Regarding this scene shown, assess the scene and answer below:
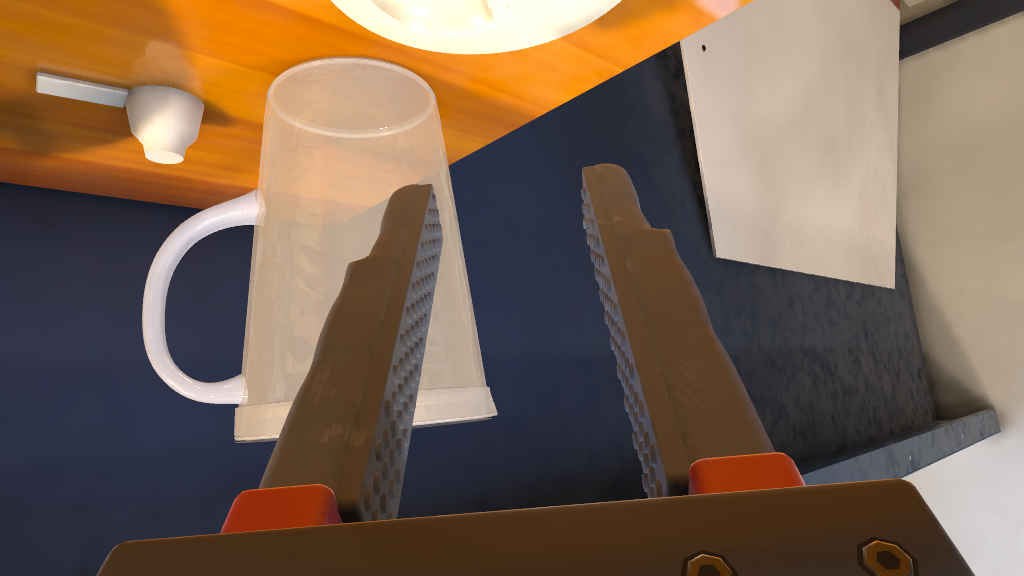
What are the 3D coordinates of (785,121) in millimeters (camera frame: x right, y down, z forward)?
(492, -300, 1140)

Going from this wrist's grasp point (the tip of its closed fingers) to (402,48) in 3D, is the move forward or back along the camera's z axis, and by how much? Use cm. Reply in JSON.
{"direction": "forward", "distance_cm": 11.3}

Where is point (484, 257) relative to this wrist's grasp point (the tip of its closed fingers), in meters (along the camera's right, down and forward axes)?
(-0.028, -0.009, 0.485)

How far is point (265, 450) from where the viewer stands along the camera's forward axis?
465 millimetres

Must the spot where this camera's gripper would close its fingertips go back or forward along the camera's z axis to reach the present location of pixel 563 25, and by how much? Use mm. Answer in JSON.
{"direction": "forward", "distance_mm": 69}

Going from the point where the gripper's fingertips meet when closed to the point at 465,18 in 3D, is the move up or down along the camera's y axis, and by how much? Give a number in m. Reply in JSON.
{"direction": "up", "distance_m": 0.077}

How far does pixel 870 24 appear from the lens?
4.734 ft

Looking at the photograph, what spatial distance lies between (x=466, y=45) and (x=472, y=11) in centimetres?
1.5

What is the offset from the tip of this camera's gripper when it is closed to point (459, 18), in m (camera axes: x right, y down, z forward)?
(-0.019, -0.077, 0.065)

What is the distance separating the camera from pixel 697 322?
0.102m

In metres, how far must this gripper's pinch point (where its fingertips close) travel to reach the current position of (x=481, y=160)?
0.522

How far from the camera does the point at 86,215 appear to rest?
416 millimetres

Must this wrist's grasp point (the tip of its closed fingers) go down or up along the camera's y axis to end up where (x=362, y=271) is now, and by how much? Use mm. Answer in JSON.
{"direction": "down", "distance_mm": 19}

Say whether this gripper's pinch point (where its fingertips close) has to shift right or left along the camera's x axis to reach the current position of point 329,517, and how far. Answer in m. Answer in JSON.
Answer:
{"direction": "left", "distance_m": 0.022}

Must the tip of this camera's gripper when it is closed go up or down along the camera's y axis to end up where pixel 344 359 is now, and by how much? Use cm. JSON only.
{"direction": "down", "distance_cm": 3.4}

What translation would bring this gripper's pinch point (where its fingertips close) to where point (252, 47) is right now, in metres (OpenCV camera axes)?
(-0.110, -0.080, 0.103)

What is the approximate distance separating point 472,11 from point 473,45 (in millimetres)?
15

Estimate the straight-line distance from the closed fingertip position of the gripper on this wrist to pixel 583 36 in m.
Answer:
0.151

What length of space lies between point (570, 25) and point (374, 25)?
0.072 meters

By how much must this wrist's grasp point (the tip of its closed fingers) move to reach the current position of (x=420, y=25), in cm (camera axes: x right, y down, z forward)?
(-3.3, -7.3, 6.3)
